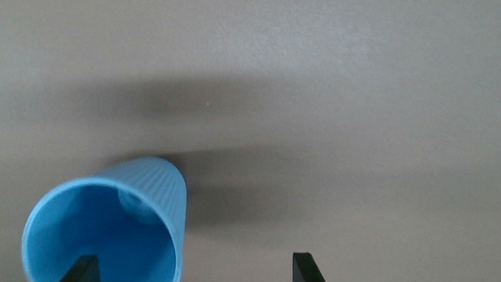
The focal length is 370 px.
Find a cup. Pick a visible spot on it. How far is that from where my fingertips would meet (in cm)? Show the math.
Where the fingertips would meet: pixel (195, 263), depth ≈ 16.4 cm
Cup: pixel (121, 214), depth ≈ 28.7 cm
Forward = object depth - fingertip depth = 28.7 - 16.4 = 12.3 cm
Right of the fingertips ≈ -6.6 cm
Down from the fingertips ≈ 0.6 cm
Distance = √(forward² + right² + down²) = √(12.3² + (-6.6)² + 0.6²) = 14.0 cm
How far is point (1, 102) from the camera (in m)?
0.28
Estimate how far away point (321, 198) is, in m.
0.28
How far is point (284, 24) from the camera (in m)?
0.26
